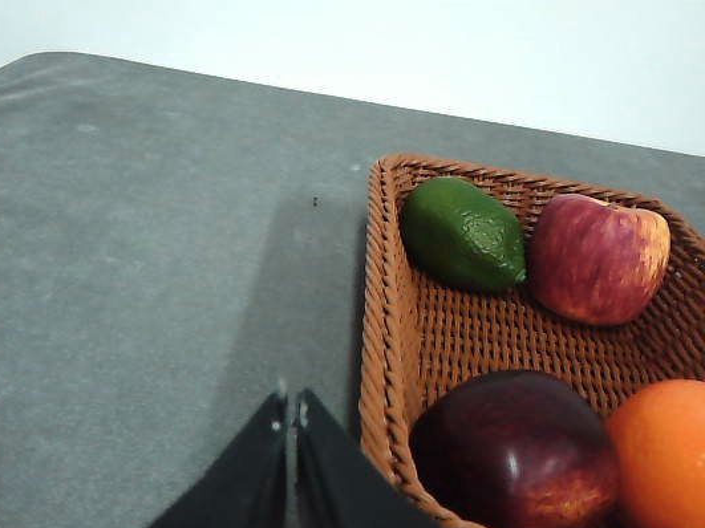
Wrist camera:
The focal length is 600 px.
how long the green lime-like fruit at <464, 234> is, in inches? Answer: 3.3 inches
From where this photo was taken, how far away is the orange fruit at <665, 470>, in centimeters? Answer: 20.3 centimeters
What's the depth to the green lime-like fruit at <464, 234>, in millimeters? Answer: 342 millimeters
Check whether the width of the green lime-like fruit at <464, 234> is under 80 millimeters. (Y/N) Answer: Y
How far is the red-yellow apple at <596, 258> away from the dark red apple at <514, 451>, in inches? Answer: 6.5 inches
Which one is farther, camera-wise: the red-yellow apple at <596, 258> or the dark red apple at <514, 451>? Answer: The red-yellow apple
